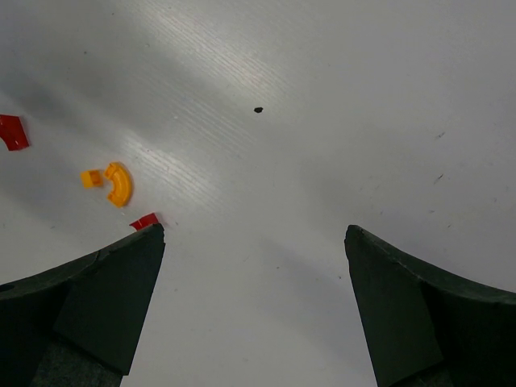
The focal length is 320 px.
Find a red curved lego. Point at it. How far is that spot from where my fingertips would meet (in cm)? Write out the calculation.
Where the fingertips would meet: at (253, 231), depth: about 14.9 cm
Red curved lego: at (13, 136), depth: about 31.3 cm
Forward = object depth - fingertip depth = 31.3 - 14.9 = 16.4 cm
Right of the fingertips: about -24.6 cm
Down from the fingertips: about -7.4 cm
Straight-line distance = sqrt(forward^2 + right^2 + down^2) = sqrt(16.4^2 + (-24.6)^2 + (-7.4)^2) = 30.5 cm
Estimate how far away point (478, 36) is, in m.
0.253
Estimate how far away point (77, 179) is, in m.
0.317
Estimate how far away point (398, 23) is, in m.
0.260
